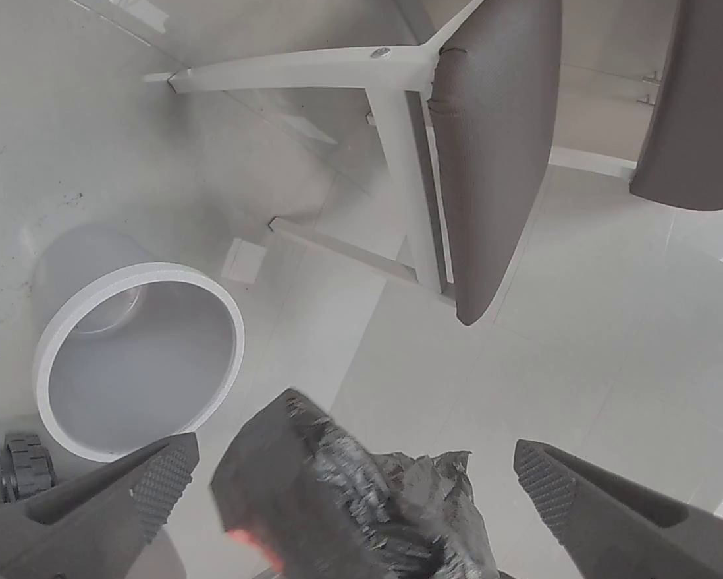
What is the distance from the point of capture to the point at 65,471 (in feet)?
1.39

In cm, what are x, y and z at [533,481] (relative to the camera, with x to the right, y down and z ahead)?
(5.1, 5.7, 8.7)

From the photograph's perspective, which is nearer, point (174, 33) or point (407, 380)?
point (174, 33)

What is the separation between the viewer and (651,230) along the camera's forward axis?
0.81m

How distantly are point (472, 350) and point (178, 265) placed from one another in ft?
3.04

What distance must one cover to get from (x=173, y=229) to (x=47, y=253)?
201 millimetres

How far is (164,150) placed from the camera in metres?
0.44

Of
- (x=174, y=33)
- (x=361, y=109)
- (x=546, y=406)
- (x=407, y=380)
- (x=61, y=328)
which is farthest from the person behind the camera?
(x=407, y=380)

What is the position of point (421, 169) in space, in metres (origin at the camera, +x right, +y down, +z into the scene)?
(0.054, -0.107, 0.292)

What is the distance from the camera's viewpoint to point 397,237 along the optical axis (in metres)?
1.16

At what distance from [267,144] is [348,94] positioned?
253 mm

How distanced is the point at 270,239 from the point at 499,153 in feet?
1.76

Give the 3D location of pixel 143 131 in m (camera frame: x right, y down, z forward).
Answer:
(-0.311, -0.224, 0.401)

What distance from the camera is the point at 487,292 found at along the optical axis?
0.41 metres

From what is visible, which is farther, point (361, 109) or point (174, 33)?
point (361, 109)

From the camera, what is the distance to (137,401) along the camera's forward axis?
1.247 ft

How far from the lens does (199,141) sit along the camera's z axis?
18.91 inches

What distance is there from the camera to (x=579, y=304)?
896 millimetres

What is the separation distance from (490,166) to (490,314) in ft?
2.82

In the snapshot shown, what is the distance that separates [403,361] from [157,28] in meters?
1.08

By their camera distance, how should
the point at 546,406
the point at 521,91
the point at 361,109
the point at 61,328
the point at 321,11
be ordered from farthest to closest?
1. the point at 546,406
2. the point at 361,109
3. the point at 321,11
4. the point at 521,91
5. the point at 61,328

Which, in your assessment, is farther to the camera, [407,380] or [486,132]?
[407,380]

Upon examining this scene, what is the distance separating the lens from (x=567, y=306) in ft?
2.99
